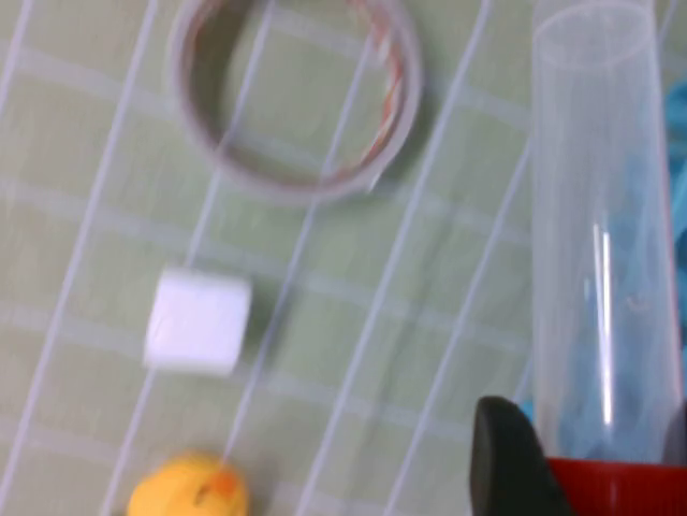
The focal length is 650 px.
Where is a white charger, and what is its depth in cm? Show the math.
Location: (199, 317)
Endpoints: (152, 315), (244, 332)
Apparent size = sqrt((244 - 152)^2 + (332 - 315)^2) = 94 px
Actual size: about 3.6 cm
Distance = focal length * actual size / apparent size = 650 * 3.6 / 94 = 24.9 cm
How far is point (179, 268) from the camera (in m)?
0.274
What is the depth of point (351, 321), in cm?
29.8
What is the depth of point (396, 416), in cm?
31.0
